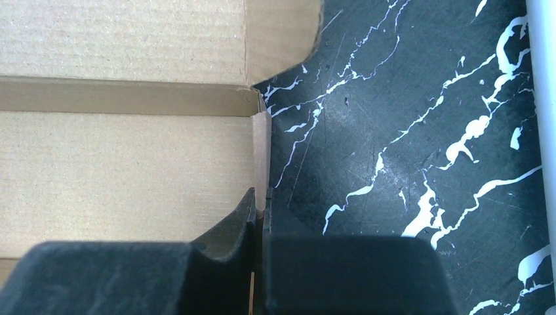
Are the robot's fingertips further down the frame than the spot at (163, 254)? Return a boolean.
False

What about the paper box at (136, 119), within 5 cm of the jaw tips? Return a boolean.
False

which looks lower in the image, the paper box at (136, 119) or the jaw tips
The jaw tips

